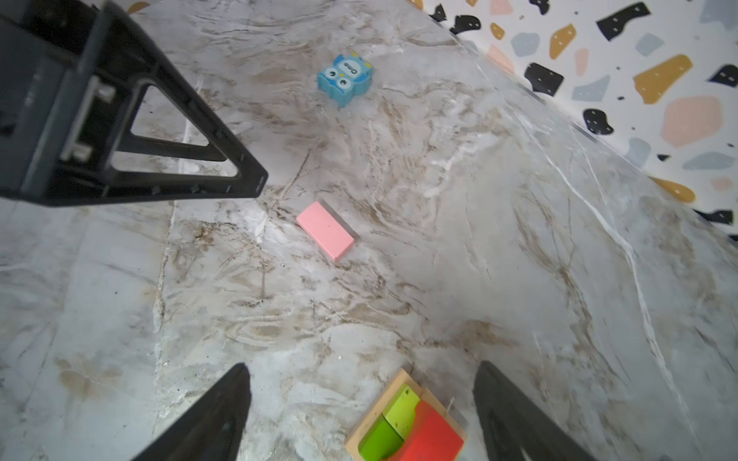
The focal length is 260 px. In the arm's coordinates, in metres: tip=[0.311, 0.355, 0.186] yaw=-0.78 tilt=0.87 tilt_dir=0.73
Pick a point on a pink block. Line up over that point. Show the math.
Pink block: pixel (321, 226)
Going straight down, the gripper lands at: (347, 358)
Gap right in the picture: about -0.030 m
Gap up in the picture: about 0.120 m
Picture right, in the arm's axes = (cos(yaw), sin(yaw)) = (cos(-0.78), sin(-0.78)) = (0.711, -0.703)
Picture up, in the arm's axes = (-sin(yaw), cos(yaw)) = (0.703, 0.711)
Move = gap right * picture right + gap up * picture up = -0.030 * (0.711, -0.703) + 0.120 * (0.703, 0.711) = (0.063, 0.106) m
New position = tip + move = (0.311, 0.355) + (0.063, 0.106) = (0.374, 0.461) m
Length of the move = sqrt(0.063^2 + 0.106^2) = 0.123 m
Lined up already (within 0.02 m)? 0.123 >= 0.02, so no
